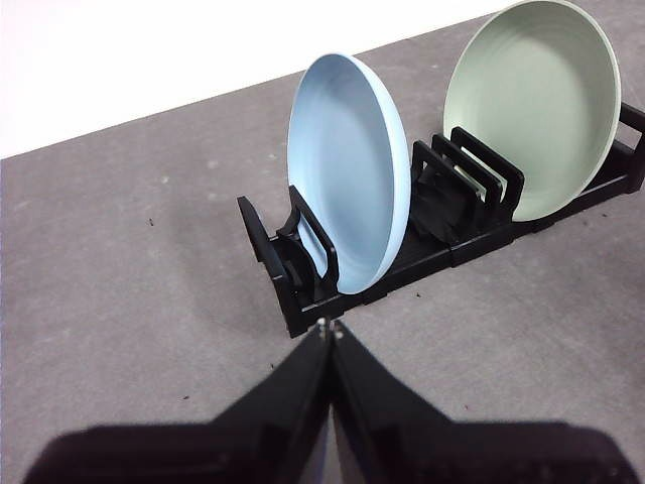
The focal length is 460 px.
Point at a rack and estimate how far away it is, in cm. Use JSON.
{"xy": [469, 222], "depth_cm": 42.9}
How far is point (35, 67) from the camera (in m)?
0.64
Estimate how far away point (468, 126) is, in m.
0.51
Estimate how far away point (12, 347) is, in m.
0.43
